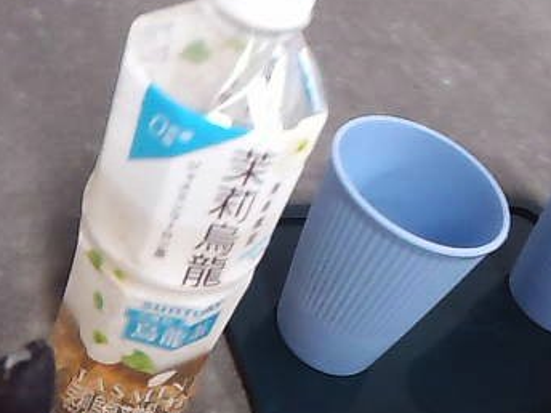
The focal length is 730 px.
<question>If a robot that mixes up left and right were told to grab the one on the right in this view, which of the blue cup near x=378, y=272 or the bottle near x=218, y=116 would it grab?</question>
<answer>The bottle.</answer>
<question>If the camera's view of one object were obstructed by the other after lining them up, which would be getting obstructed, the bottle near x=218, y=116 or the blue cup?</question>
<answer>The blue cup.</answer>
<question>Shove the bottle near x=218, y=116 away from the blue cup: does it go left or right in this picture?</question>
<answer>Left.</answer>
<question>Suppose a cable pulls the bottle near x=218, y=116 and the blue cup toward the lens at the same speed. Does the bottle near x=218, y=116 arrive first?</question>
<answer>Yes.</answer>
